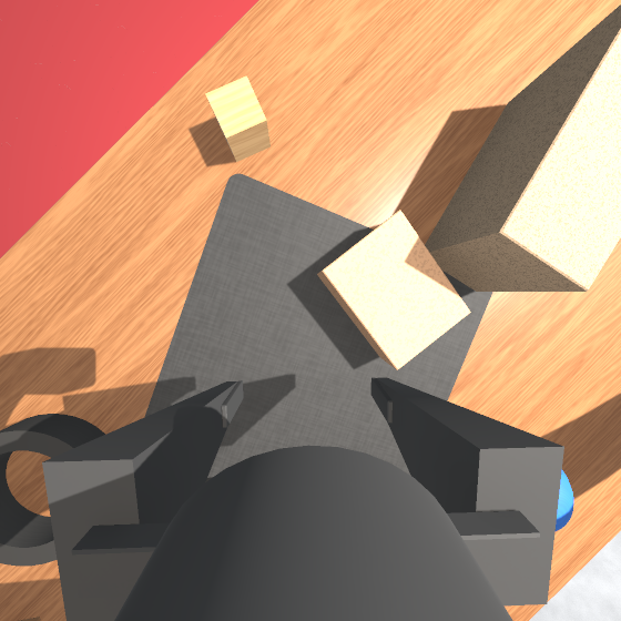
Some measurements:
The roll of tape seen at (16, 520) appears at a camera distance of 19.0 centimeters.
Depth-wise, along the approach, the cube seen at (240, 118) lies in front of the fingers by 4.2 centimeters.
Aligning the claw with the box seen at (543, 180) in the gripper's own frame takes 12.4 centimeters right and 11.3 centimeters up.
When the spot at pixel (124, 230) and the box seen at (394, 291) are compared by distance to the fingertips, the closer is the box seen at (394, 291).
